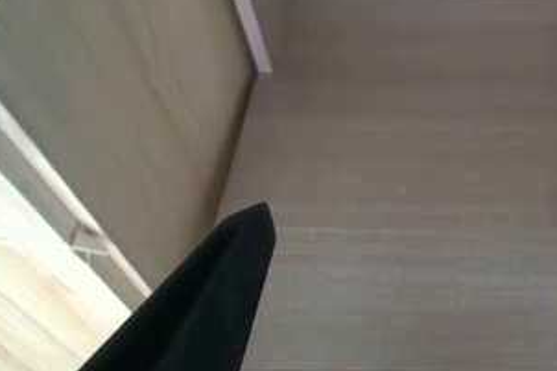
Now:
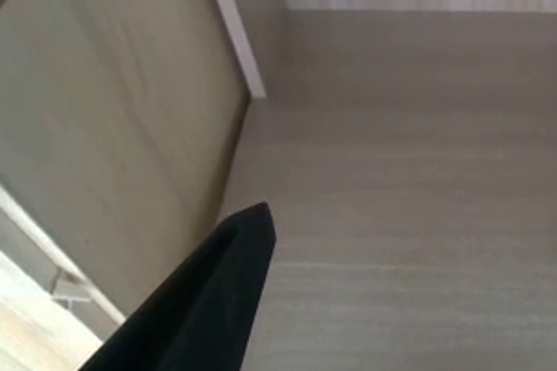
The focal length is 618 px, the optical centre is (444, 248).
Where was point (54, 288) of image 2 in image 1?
[73, 240]
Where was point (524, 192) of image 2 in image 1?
[523, 162]
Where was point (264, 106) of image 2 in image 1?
[270, 80]
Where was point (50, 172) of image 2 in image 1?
[71, 127]
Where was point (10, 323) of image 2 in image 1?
[29, 278]
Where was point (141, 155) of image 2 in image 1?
[154, 120]
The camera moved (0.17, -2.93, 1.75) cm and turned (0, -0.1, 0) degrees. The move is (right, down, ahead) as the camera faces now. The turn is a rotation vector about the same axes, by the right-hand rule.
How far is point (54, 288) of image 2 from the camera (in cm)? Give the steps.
Match in image 1: (73, 240)
Lens distortion: small
Without the rotation = (73, 240) rotated by (0, 0.1, 0) degrees = (74, 240)
Shift in y = 240 − 288 = -48 px
Pixels from centre = 240 − 248 = -8 px
Depth = (focal length × move down − pixels from centre × move ahead) ÷ shift = (618 × (-2.93) − (-8) × 1.75) ÷ (-48) = (-1810.74 − (-14)) ÷ (-48) = -1796.74 ÷ (-48) = 37.4 cm
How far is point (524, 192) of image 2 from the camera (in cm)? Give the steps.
Match in image 1: (523, 162)
Lens distortion: small
Without the rotation = (523, 162) rotated by (0, 0.1, 0) degrees = (524, 162)
Shift in y = 162 − 192 = -30 px
Pixels from centre = 162 − 248 = -86 px
Depth = (focal length × move down − pixels from centre × move ahead) ÷ shift = (618 × (-2.93) − (-86) × 1.75) ÷ (-30) = (-1810.74 − (-150.5)) ÷ (-30) = -1660.24 ÷ (-30) = 55.3 cm
